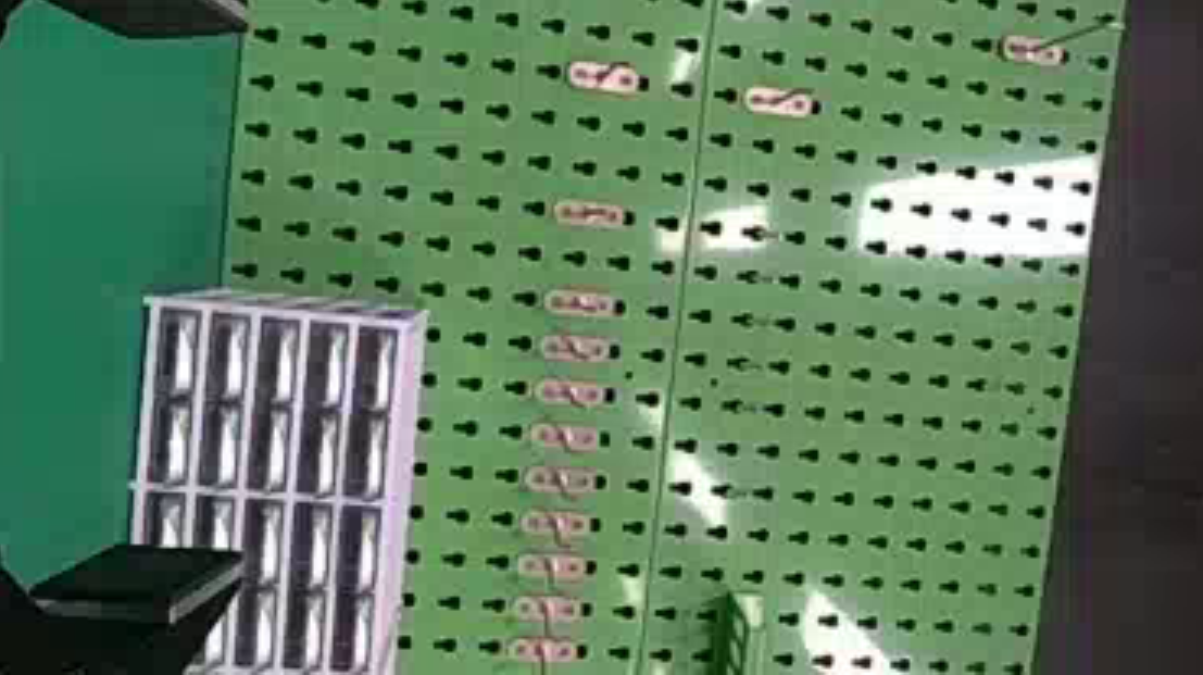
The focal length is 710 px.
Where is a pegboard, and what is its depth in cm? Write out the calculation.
Location: (826, 259)
Edges: (233, 282), (1080, 282)
Size in the image = 1080 - 233 = 847 px
Physical size ≈ 97.4 cm
Depth = focal length * physical size / size in the image = 710 * 97.4 / 847 = 81.6 cm
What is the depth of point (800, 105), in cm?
79.4
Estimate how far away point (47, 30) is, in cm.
45.2
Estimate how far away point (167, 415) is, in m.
0.60
